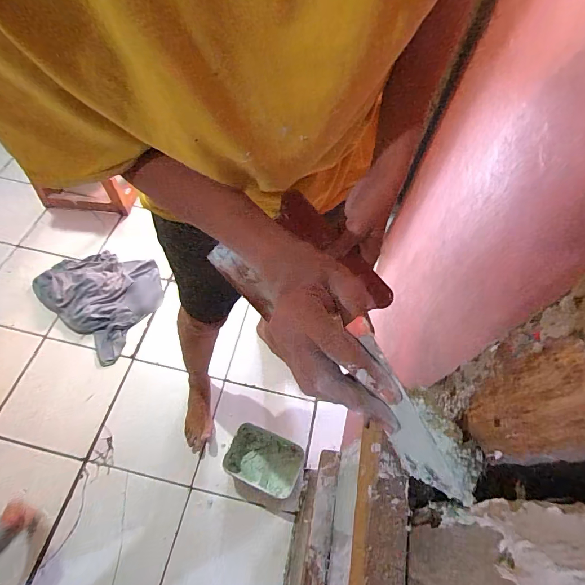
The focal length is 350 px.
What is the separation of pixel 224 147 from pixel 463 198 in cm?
40.9

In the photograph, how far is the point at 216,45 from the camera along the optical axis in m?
0.20

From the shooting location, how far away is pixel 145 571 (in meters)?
0.88

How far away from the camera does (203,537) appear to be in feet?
3.02

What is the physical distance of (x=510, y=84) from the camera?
0.46 m

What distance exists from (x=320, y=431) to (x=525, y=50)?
3.095 ft

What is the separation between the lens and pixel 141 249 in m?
1.35

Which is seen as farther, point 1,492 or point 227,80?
point 1,492

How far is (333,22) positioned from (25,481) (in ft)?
4.23

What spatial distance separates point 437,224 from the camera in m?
0.63

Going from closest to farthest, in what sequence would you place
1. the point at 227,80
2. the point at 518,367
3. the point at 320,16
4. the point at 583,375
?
the point at 583,375
the point at 518,367
the point at 320,16
the point at 227,80

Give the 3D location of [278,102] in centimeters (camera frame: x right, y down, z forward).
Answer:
(-1.0, -13.4, 24.7)

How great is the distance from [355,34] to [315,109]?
5.6 centimetres

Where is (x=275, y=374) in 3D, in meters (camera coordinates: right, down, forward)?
(-0.053, 0.261, 1.118)

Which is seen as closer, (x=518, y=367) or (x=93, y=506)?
(x=518, y=367)

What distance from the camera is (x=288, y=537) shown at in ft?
2.99

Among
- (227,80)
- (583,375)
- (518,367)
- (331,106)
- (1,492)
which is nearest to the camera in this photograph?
(583,375)

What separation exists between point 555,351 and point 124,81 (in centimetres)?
26.1

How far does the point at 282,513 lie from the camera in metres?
0.94

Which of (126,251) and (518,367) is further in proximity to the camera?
(126,251)

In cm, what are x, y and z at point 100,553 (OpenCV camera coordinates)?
(-48.8, 66.3, 89.0)

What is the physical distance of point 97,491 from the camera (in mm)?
945

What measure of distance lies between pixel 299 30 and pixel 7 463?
1239 mm
